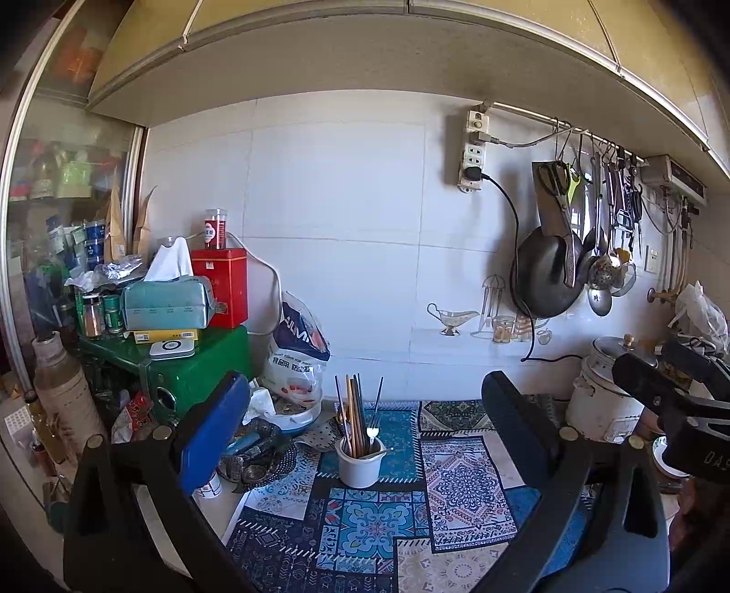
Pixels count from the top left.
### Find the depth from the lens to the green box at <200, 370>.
45.7 cm

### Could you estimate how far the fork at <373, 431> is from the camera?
52.1 cm

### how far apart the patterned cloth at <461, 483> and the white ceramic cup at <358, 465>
23.8 cm

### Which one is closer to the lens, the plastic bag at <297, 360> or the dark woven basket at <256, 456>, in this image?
the dark woven basket

